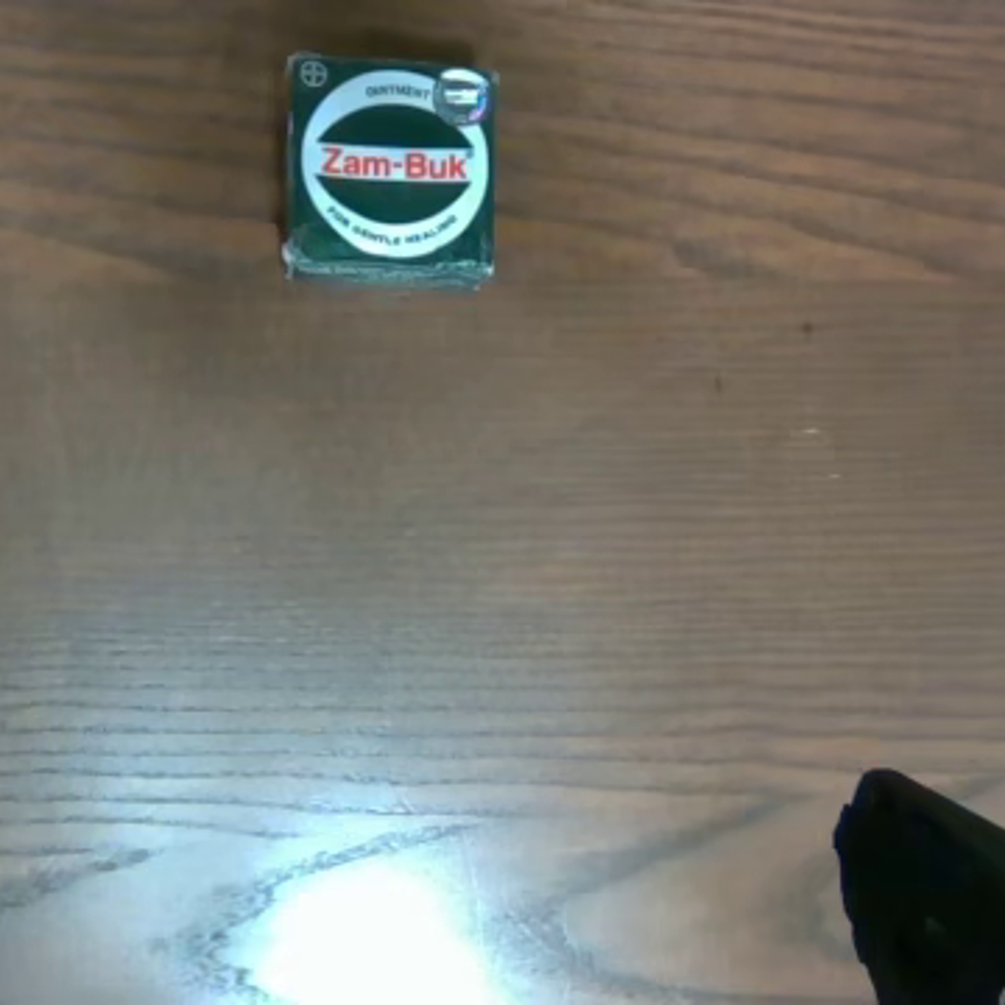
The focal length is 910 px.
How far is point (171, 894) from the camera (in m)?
0.29
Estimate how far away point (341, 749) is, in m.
0.30
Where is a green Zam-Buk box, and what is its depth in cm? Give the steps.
Position in the image: (392, 121)
Endpoints: (388, 282), (392, 62)
Apparent span = sqrt((392 - 388)^2 + (282 - 62)^2) = 220 px
Physical span: about 6.5 cm
Distance from the camera = focal length * physical span / apparent span = 910 * 6.5 / 220 = 26.9 cm
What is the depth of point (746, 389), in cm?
31.1
